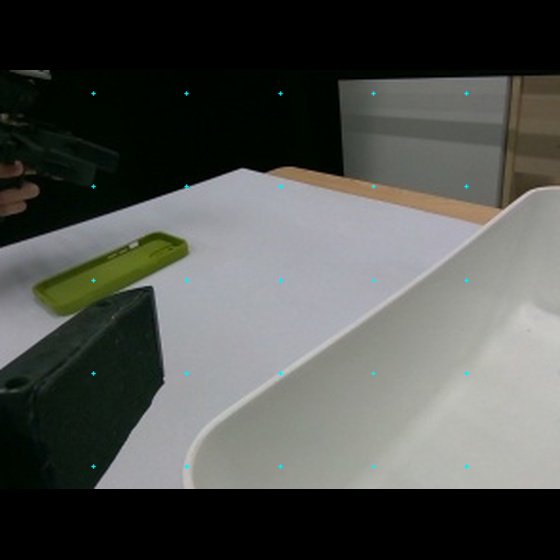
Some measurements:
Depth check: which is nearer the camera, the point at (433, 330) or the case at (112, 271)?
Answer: The point at (433, 330)
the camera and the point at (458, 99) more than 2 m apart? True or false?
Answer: False
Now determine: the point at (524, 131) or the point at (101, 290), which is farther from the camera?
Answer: The point at (524, 131)
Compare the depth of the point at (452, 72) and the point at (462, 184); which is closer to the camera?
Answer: The point at (452, 72)
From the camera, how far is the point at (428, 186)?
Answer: 1.621 m
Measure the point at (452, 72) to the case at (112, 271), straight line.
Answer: 1.050 m
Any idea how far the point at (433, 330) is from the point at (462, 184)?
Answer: 1.486 m
